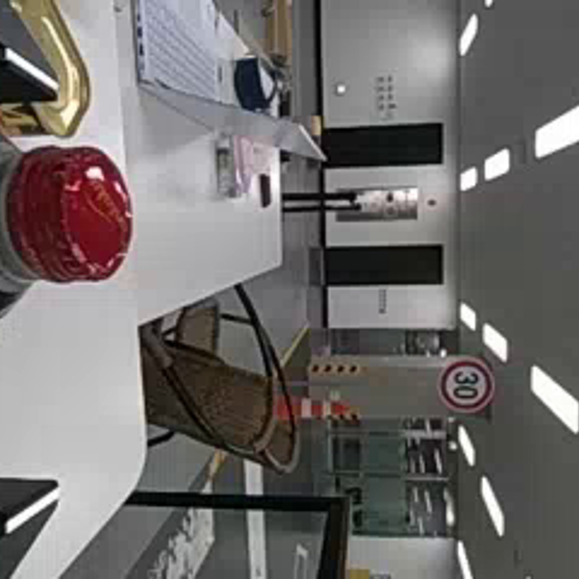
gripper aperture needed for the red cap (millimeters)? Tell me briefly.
The real width of the red cap is roughly 34mm.

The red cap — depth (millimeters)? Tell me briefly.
The red cap is at a depth of 134mm.

